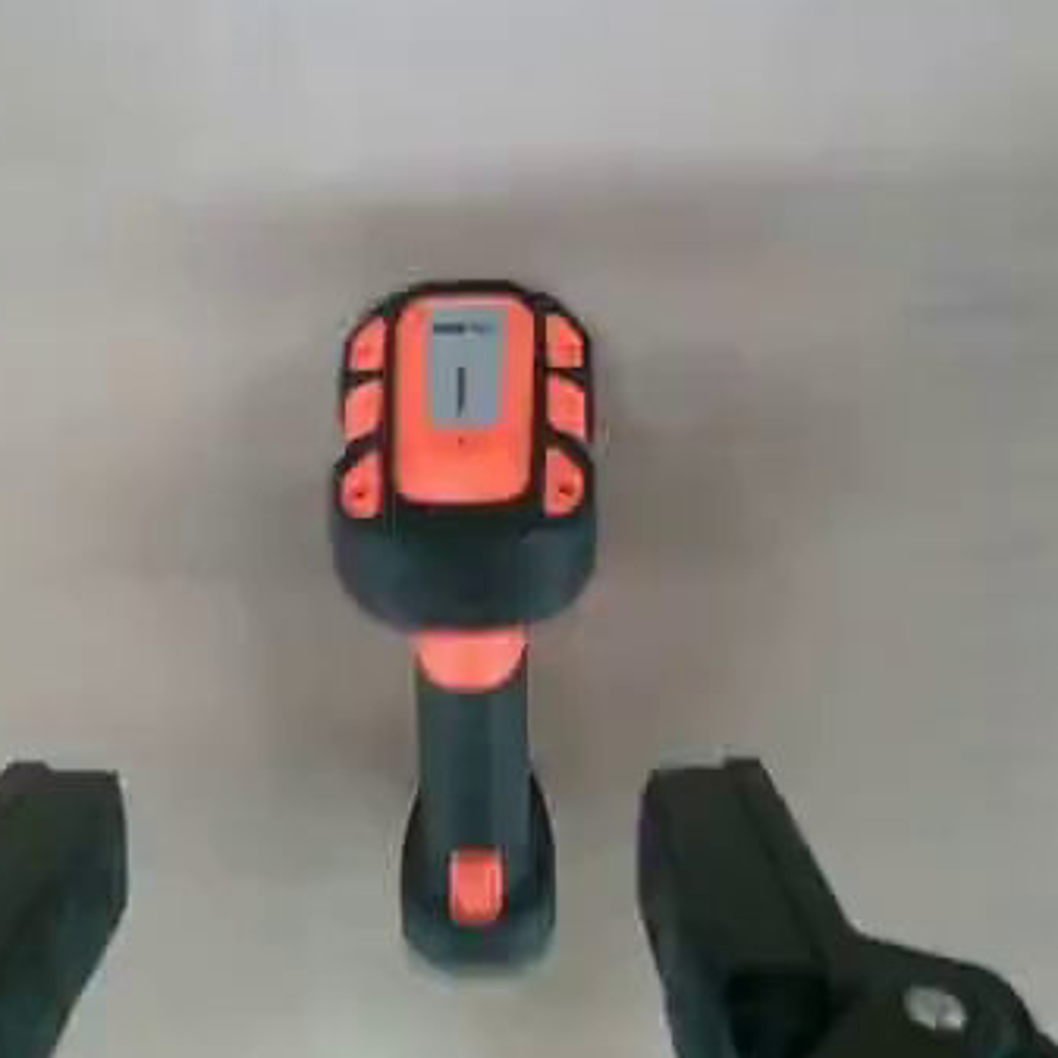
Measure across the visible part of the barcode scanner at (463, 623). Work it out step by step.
Physical size ≈ 20.1 cm
Edge pixels: (463, 280), (463, 965)
Size in pixels = 965 - 280 = 685 px
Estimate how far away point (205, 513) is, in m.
0.392
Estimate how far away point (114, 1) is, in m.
0.342
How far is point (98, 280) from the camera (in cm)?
36.8
